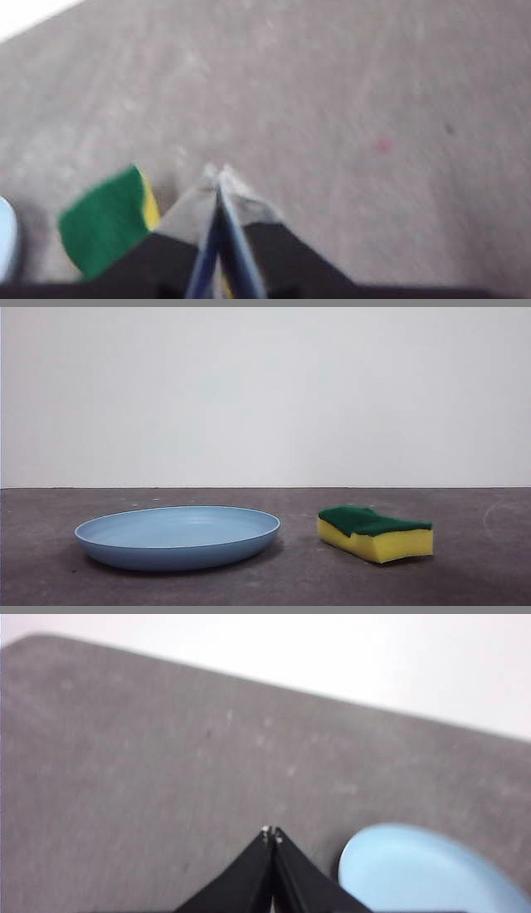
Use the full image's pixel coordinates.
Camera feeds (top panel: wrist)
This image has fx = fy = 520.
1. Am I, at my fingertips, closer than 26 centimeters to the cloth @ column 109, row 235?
Yes
